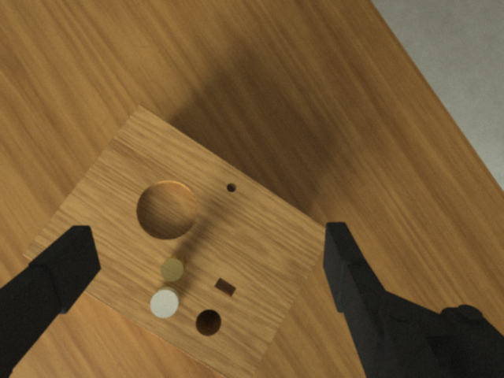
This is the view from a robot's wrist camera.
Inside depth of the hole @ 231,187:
0.5 in
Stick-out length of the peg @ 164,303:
0.3 in
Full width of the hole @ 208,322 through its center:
0.6 in
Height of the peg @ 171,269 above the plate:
1.2 in
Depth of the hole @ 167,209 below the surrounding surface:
0.3 in
